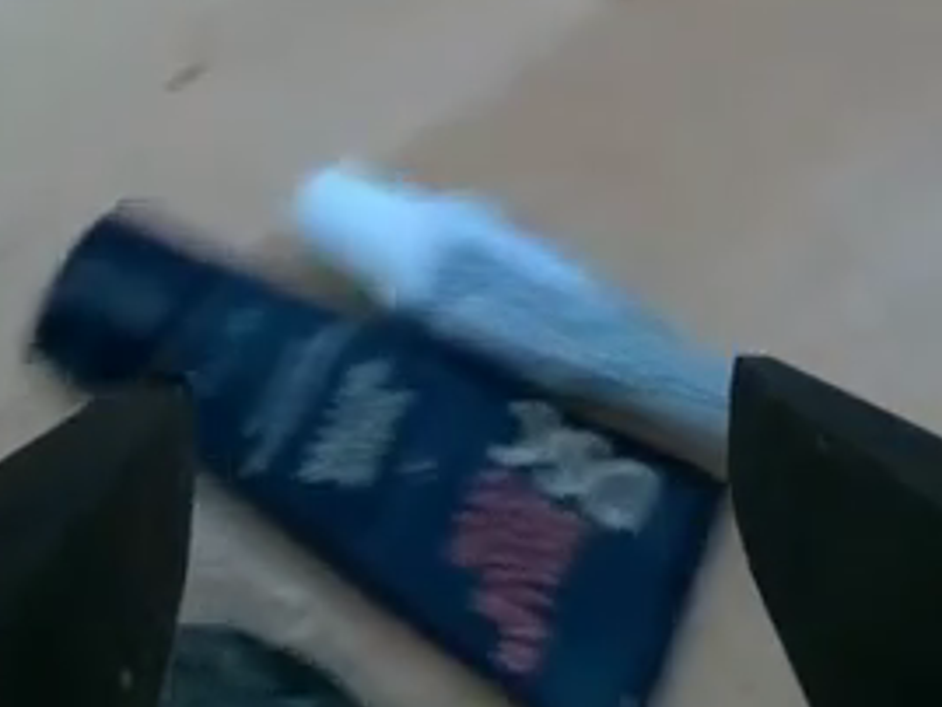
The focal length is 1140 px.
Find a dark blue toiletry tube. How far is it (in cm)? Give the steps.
Pixel: (506, 519)
Opposite edges: (104, 219), (675, 636)
Apparent size = √((675 - 104)² + (636 - 219)²) = 707 px
True size ≈ 10.4 cm
Distance from the camera = focal length × true size / apparent size = 1140 × 10.4 / 707 = 16.8 cm
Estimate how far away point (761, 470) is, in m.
0.10
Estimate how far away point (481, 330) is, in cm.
16.9
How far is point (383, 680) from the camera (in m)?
0.16
